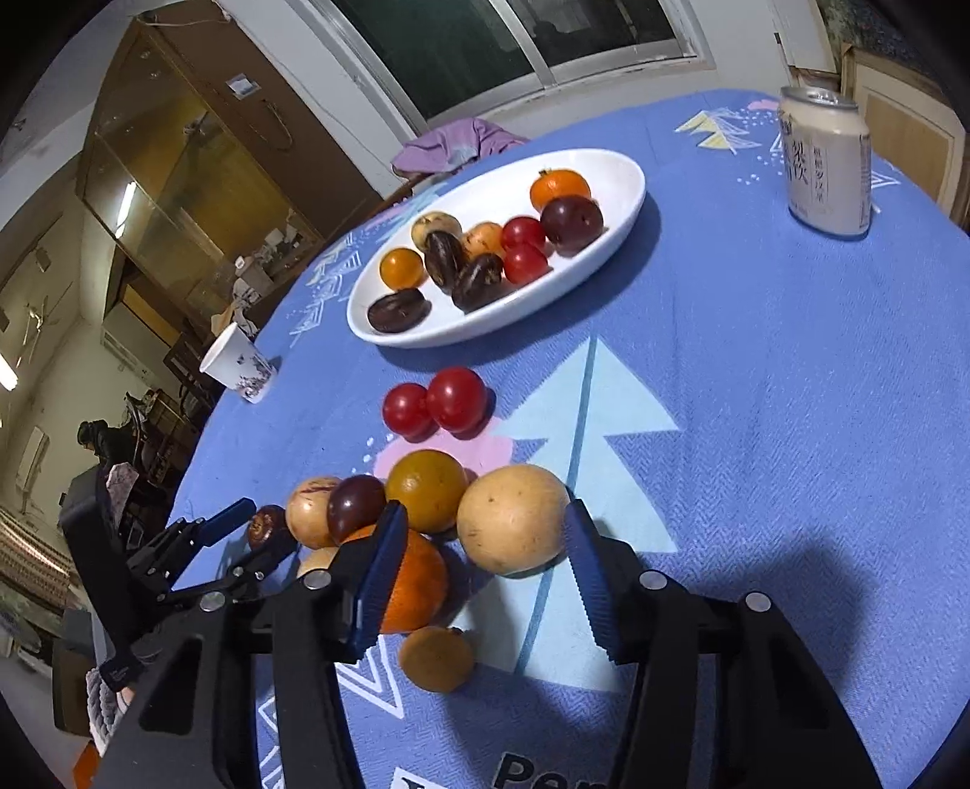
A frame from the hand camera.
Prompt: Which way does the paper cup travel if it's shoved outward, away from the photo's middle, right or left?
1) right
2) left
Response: 2

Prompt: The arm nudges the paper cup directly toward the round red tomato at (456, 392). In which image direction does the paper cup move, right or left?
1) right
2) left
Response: 1

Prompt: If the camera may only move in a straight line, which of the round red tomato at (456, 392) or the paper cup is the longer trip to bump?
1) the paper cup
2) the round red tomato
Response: 1

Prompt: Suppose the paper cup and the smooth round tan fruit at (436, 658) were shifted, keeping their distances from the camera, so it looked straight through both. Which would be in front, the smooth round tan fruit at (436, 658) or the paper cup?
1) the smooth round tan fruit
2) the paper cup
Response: 1

